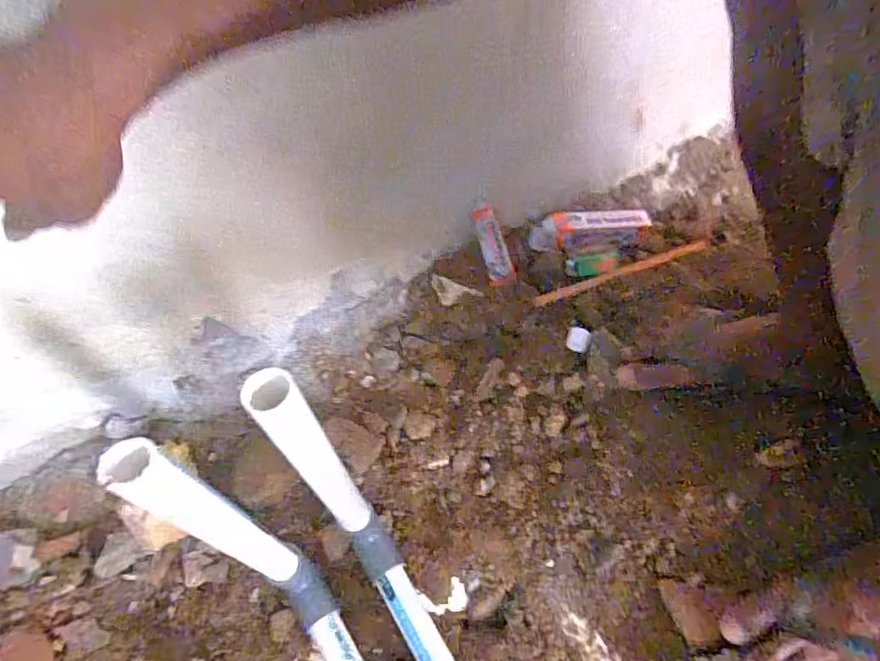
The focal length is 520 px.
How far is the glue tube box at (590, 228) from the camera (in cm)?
75.1
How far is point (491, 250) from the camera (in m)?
0.716
